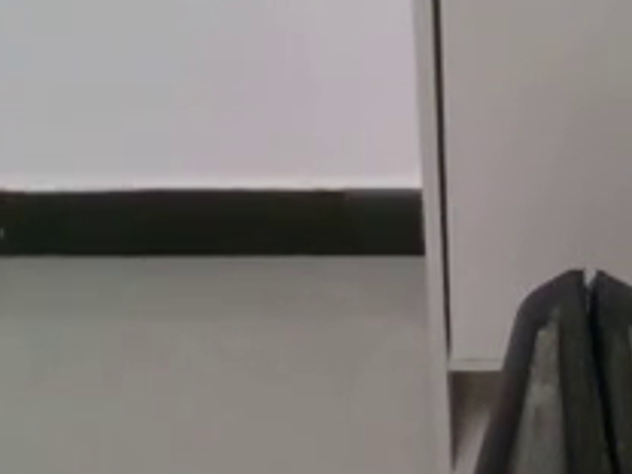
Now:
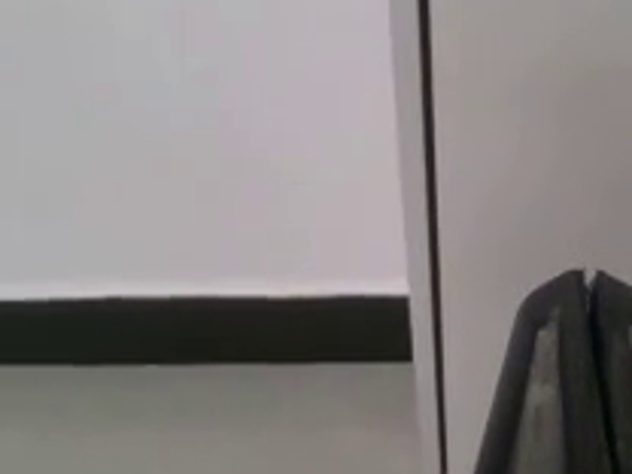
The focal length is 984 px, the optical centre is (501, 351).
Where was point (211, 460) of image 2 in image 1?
[241, 332]
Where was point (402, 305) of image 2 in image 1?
[409, 196]
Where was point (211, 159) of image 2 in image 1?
[244, 58]
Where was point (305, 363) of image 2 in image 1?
[323, 252]
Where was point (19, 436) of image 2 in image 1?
[70, 313]
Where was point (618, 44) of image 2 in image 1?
out of view
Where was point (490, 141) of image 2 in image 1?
out of view
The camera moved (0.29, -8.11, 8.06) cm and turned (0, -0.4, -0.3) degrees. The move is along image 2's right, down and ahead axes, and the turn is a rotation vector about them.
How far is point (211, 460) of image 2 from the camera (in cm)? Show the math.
In image 1: (241, 332)
Lens distortion: small
Corrected for the turn = (241, 332) rotated by (0, 0.4, 0.3) degrees = (248, 331)
Shift in y = 331 - 460 = -129 px
Pixels from centre = 331 - 351 = -20 px
Depth = (focal length * move down - pixels from centre * move ahead) / shift = (984 * (-8.11) - (-20) * 8.06) / (-129) = (-7980.24 - (-161.2)) / (-129) = -7819.04 / (-129) = 60.6 cm
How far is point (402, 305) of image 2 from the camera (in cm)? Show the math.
In image 1: (409, 196)
Lens distortion: small
Corrected for the turn = (409, 196) rotated by (0, 0.4, 0.3) degrees = (417, 196)
Shift in y = 196 - 305 = -109 px
Pixels from centre = 196 - 351 = -155 px
Depth = (focal length * move down - pixels from centre * move ahead) / shift = (984 * (-8.11) - (-155) * 8.06) / (-109) = (-7980.24 - (-1249.3)) / (-109) = -6730.94 / (-109) = 61.8 cm
